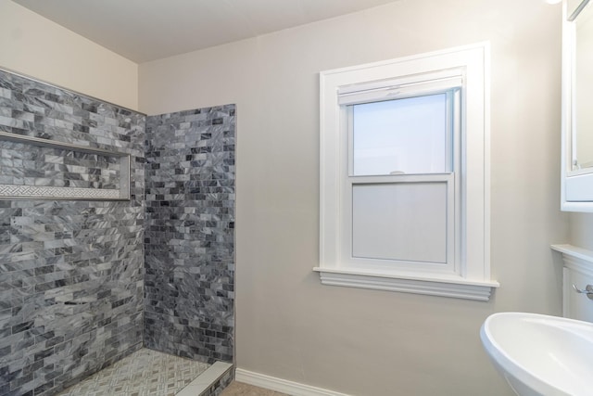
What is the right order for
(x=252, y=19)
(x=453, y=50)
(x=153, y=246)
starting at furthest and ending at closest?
(x=153, y=246)
(x=252, y=19)
(x=453, y=50)

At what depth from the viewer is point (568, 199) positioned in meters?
1.10

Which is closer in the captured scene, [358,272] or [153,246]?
[358,272]

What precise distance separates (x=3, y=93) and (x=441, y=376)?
110 inches

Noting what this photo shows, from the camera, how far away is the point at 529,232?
1.34 metres

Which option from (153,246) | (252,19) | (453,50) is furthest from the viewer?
(153,246)

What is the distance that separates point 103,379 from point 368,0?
2875mm

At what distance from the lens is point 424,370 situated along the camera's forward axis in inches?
59.2

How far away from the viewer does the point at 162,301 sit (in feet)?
6.98

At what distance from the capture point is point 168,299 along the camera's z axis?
2107mm

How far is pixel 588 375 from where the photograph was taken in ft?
2.89

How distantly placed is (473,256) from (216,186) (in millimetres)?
1642

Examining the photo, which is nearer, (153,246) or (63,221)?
(63,221)

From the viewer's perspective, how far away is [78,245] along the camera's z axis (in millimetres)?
1796

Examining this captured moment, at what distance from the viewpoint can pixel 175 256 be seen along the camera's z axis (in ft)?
6.86

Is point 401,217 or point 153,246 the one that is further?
point 153,246

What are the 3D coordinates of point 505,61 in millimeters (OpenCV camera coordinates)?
(1045, -681, 1364)

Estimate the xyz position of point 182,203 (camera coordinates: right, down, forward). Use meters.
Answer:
(-0.87, 0.04, 2.08)

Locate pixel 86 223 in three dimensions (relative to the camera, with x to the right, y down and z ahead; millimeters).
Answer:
(-1416, 175, 1842)

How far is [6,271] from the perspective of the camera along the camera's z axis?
1467 mm

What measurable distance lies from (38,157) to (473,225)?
2490 millimetres

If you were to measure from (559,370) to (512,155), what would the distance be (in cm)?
93

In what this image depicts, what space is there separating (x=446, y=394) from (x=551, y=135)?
1.42m
